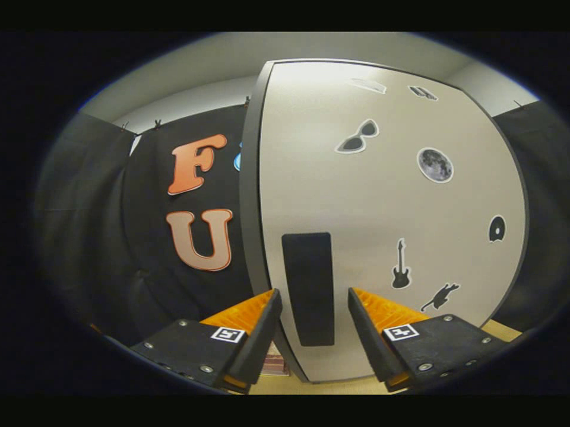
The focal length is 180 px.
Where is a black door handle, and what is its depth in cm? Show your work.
Pixel: (308, 287)
Edges: (288, 291), (333, 288)
Span in the image = √((333 - 288)² + (291 - 288)²) = 45 px
True span ≈ 4.1 cm
Depth = focal length × true span / span in the image = 180 × 4.1 / 45 = 16.4 cm
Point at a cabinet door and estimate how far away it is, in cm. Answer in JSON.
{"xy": [382, 213], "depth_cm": 14.9}
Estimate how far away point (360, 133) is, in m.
0.14
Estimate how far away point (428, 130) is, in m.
0.14
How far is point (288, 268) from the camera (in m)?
0.15
